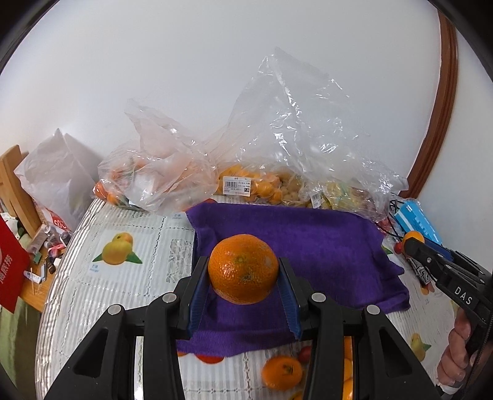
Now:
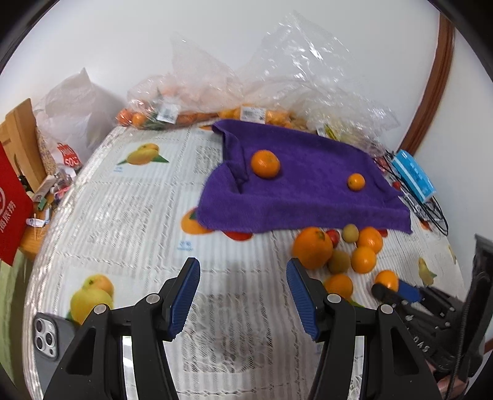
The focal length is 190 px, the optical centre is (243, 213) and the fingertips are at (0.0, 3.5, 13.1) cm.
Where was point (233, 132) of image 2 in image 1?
[208, 222]
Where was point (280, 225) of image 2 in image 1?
[252, 348]
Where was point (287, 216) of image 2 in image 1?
[257, 344]
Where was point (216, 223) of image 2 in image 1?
[188, 348]
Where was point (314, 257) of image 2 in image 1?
[279, 386]
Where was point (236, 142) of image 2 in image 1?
[211, 239]
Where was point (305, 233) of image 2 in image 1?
[273, 365]
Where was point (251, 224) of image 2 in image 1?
[221, 351]
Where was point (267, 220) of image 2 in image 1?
[237, 347]
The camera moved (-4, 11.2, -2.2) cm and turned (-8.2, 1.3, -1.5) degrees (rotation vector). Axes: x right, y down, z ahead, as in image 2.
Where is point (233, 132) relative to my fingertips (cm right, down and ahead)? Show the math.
In image 1: (208, 222)
Lens distortion: too large to triangulate
Estimated depth ≈ 31.6 cm
Right of the camera ≈ -1.8 cm
Down from the camera ≈ -14.6 cm
Offset = (right, down, depth) − fingertips = (-1.8, -14.6, 31.6) − (0.0, 3.5, 13.1) = (-1.8, -18.1, 18.5) cm
Between the fingers? no
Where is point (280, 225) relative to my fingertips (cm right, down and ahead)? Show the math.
In image 1: (252, 348)
Lens distortion: too large to triangulate
Estimated depth ≈ 21.4 cm
Right of the camera = (x − centre x) × depth / focal length = (280 − 243) × 21.4 / 190 = 4.2 cm
Down from the camera = (y − centre y) × depth / focal length = (225 − 213) × 21.4 / 190 = 1.4 cm
Offset = (right, down, depth) − fingertips = (4.2, 1.4, 21.4) − (0.0, 3.5, 13.1) = (4.2, -2.1, 8.3) cm
Between the fingers? no
